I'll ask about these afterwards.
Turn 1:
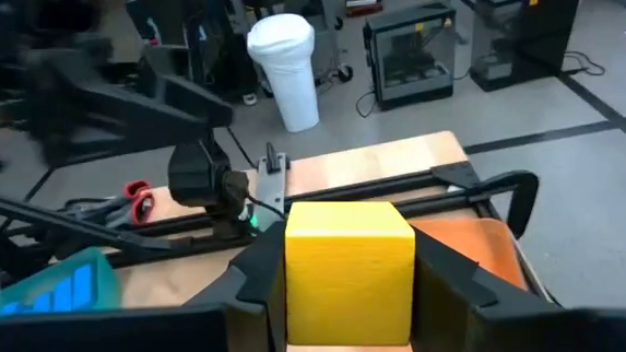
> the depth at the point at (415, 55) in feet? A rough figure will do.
7 ft
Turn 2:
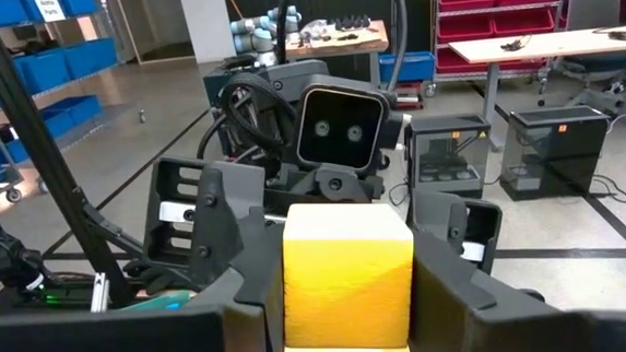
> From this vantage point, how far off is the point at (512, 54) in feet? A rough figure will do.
8 ft
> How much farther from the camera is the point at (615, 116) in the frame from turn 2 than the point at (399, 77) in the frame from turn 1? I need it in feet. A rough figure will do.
3 ft
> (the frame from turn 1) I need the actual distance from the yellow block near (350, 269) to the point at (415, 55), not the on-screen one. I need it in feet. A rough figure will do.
7 ft
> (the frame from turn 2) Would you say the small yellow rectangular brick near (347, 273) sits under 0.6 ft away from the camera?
yes
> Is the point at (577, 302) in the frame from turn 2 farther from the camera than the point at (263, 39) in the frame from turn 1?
no
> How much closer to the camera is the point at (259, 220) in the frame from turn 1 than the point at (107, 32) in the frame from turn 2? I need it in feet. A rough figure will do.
12 ft
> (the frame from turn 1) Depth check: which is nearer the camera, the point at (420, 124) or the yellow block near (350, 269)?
the yellow block near (350, 269)
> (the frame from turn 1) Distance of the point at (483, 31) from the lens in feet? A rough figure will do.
7 ft
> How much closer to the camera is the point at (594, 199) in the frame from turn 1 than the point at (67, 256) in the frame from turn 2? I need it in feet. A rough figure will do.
3 ft
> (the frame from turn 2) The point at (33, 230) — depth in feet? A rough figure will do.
8 ft
